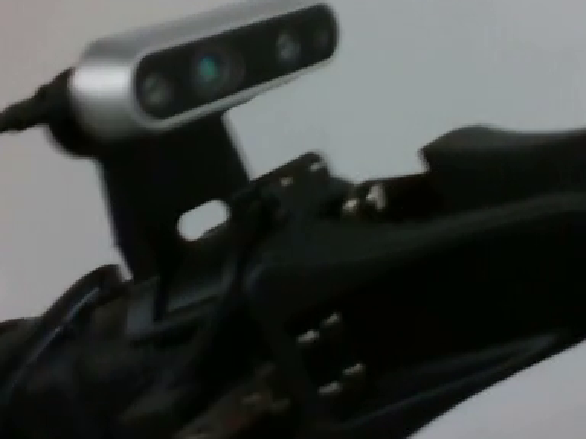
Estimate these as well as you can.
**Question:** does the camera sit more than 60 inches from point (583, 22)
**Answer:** No.

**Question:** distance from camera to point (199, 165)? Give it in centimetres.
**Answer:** 24.5 centimetres.

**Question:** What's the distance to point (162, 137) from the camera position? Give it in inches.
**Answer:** 9.4 inches.

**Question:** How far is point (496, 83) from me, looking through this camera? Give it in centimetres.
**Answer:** 66.7 centimetres.

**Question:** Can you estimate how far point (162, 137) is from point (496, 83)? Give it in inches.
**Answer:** 18.5 inches.

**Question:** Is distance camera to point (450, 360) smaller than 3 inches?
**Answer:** No.

